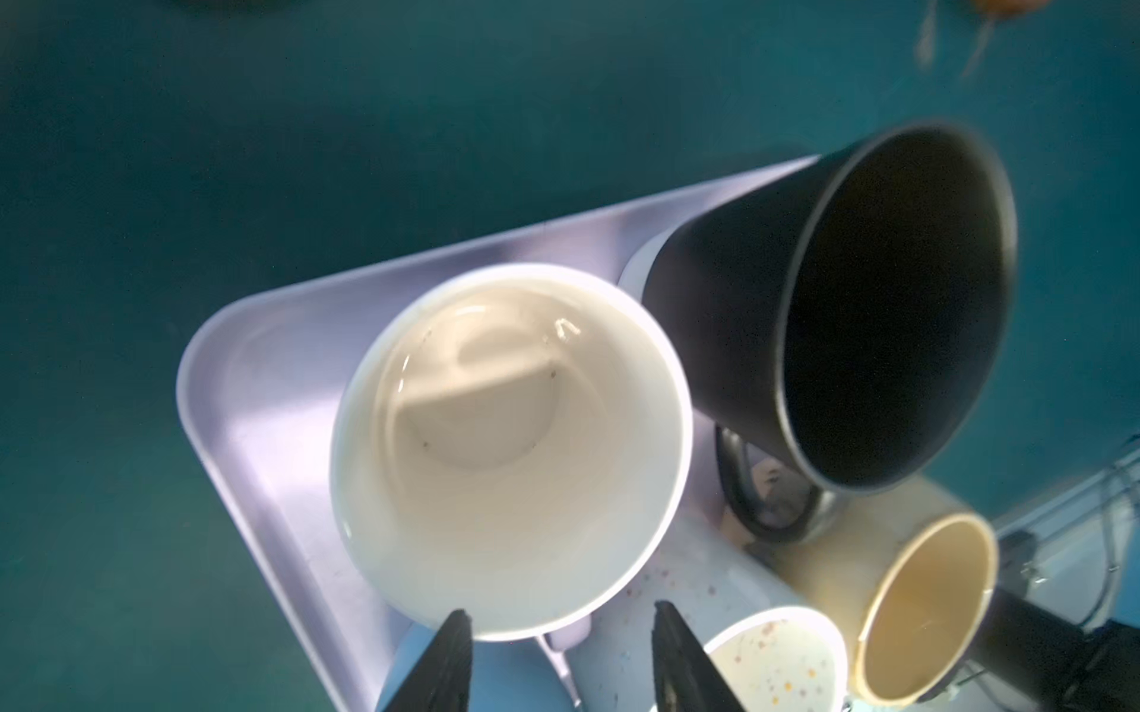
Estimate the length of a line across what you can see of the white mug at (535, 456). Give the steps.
Physical size: about 8.3 cm
Edges: (339, 409), (681, 492)
Size in the image = sqrt((681 - 339)^2 + (492 - 409)^2) = 352 px
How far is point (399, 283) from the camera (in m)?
0.152
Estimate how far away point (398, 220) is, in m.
0.150
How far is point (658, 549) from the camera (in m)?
0.157
